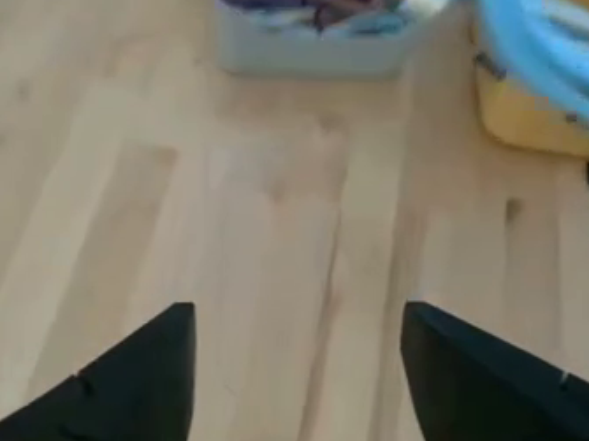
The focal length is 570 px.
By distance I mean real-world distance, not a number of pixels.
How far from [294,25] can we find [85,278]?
0.886 feet

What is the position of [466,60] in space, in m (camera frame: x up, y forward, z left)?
(0.157, 0.576, -0.168)

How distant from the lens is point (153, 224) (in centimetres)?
44.0

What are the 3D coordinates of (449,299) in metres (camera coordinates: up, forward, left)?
(-0.062, 0.458, -0.120)

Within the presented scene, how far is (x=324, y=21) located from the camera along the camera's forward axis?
1.754ft

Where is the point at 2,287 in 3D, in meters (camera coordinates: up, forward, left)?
(-0.049, 0.397, 0.213)

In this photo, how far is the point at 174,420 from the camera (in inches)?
3.40

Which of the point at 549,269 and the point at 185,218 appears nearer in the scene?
the point at 185,218

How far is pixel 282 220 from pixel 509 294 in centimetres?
19.0

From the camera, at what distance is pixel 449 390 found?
8.8 cm

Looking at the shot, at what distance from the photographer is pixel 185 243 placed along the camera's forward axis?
438mm

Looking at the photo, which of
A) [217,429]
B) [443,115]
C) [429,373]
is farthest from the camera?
[443,115]

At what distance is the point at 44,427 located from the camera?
5.9 cm

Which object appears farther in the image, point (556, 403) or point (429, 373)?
point (429, 373)

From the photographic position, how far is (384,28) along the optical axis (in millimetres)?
519

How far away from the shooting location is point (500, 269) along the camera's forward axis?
478 millimetres

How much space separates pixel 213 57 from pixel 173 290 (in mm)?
229

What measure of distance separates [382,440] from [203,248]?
0.190 m

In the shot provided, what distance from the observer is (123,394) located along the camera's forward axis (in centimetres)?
6.8

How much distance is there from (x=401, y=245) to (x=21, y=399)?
1.004ft

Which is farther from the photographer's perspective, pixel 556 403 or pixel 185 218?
pixel 185 218

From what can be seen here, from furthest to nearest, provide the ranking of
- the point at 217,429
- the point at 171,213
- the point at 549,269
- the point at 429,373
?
the point at 549,269, the point at 171,213, the point at 217,429, the point at 429,373

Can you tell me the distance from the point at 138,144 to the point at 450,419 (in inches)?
16.57
